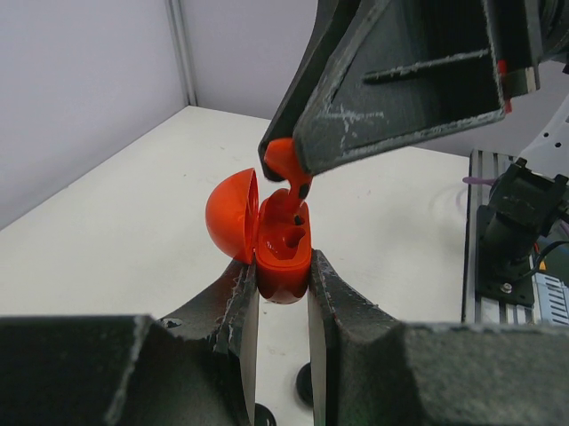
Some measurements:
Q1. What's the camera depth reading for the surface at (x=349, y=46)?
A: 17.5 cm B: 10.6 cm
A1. B

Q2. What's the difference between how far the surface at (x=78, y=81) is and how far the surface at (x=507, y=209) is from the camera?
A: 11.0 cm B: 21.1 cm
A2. B

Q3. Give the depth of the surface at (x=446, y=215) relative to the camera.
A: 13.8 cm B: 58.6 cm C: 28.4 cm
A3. B

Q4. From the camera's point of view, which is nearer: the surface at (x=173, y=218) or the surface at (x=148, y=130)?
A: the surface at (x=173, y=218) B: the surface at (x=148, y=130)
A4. A

